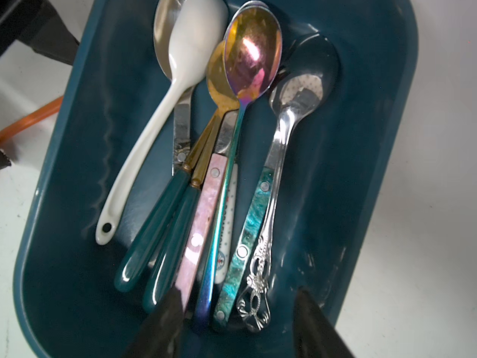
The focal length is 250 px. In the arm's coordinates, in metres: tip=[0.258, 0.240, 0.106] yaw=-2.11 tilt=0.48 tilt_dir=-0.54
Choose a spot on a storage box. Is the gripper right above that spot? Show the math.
Storage box: at (389, 49)
Going straight down, the gripper lands at: (230, 234)
Offset right in the image ≈ 0.087 m
Offset up in the image ≈ 0.107 m
Image right, in the arm's axes = (cos(yaw), sin(yaw)) = (cos(-2.11), sin(-2.11)) = (-0.513, -0.858)
Image up, in the arm's axes = (-sin(yaw), cos(yaw)) = (0.858, -0.513)
Move = offset right × image right + offset up × image up = 0.087 × (-0.513, -0.858) + 0.107 × (0.858, -0.513) = (0.047, -0.130) m
Target = tip + move = (0.258, 0.240) + (0.047, -0.130) = (0.305, 0.110) m
Length of the move = √(0.047² + (-0.130)²) = 0.138 m
Lined up (within 0.02 m)? 0.138 ≥ 0.02, so no
